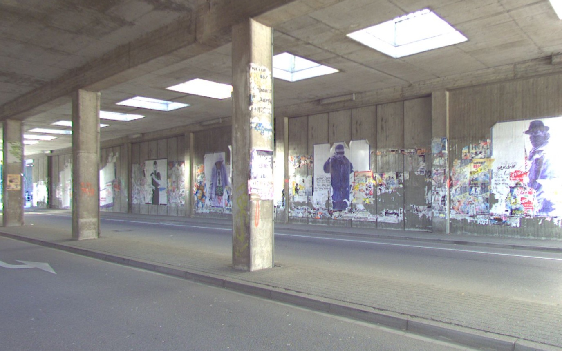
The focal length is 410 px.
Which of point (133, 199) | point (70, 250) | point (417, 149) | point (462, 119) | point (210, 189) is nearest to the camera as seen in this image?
point (70, 250)

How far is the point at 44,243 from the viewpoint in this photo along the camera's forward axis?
11.5 metres

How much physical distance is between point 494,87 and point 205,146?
14.4 m

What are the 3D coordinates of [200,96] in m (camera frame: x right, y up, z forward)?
(-2.96, 2.82, 15.35)

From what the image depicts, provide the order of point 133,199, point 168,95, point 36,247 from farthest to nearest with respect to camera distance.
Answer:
point 133,199, point 168,95, point 36,247

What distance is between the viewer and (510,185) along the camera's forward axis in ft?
37.4

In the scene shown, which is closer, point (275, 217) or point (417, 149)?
point (275, 217)

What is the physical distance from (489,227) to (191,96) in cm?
1098

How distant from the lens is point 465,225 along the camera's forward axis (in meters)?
12.2

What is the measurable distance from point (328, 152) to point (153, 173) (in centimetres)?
1354

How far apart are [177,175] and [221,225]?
6449 millimetres

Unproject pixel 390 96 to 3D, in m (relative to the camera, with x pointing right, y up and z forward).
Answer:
(3.81, 2.65, 13.93)

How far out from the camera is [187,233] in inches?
586

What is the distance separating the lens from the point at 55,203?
3705 centimetres

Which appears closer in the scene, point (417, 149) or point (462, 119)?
point (462, 119)

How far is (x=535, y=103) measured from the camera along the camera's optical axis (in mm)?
10992

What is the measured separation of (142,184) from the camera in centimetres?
2649

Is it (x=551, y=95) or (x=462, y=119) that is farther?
(x=462, y=119)

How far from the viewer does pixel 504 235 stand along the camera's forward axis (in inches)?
452

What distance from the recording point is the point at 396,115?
14.1 m

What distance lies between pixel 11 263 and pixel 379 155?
11025mm

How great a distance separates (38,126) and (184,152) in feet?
24.3

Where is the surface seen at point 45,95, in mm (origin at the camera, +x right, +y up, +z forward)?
(-7410, 2466, 13494)
